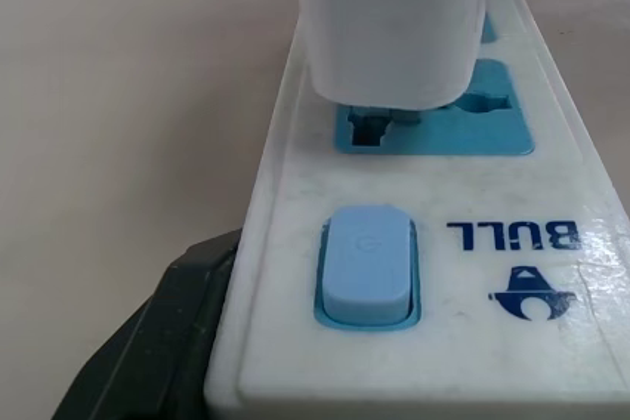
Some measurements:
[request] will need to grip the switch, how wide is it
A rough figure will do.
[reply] 13 mm.
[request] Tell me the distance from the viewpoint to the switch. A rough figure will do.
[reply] 73 mm.
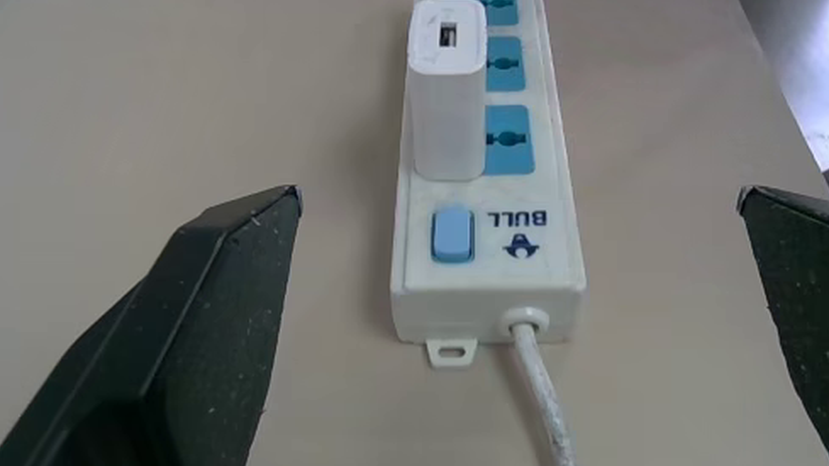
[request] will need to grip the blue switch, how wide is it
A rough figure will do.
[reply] 13 mm.
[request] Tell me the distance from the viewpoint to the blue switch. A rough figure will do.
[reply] 200 mm.
